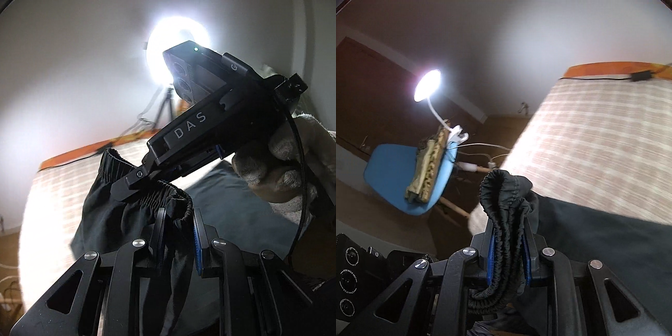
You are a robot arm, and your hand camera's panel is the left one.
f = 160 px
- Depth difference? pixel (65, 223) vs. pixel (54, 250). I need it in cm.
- Approx. 6.1 centimetres.
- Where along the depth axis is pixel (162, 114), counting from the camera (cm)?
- Approx. 61.5 centimetres.
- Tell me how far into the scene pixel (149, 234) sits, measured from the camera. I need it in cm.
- Approx. 8.8 centimetres.
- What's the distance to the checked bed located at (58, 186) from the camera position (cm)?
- Approx. 41.1 centimetres.
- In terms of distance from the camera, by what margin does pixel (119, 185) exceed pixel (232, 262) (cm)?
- Approx. 6.5 centimetres.
